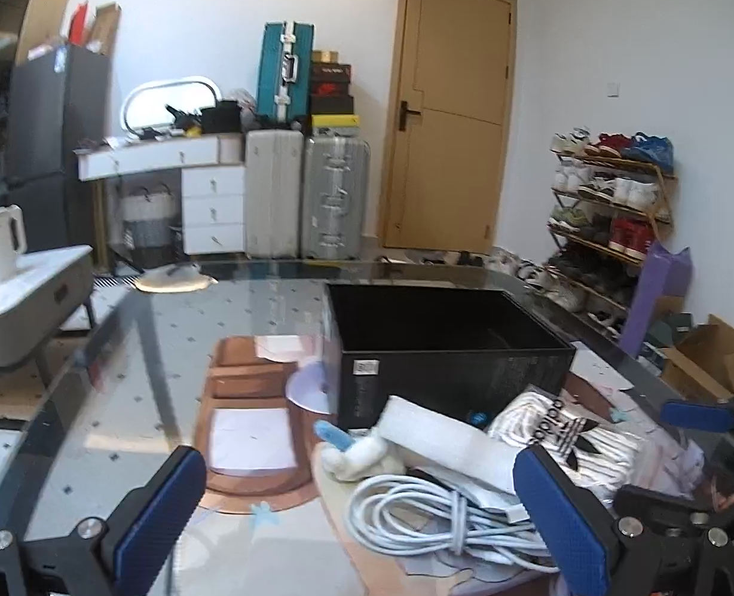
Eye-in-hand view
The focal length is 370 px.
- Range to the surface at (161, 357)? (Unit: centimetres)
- 30.9 cm
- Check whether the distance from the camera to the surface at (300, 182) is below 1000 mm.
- no
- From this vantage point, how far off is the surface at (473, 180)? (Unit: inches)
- 100.3 in
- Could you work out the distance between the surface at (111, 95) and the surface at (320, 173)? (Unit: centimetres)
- 161.0 cm
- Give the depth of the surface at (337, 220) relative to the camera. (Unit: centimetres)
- 194.8 cm
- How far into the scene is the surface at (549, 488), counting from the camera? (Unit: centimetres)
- 7.8 cm
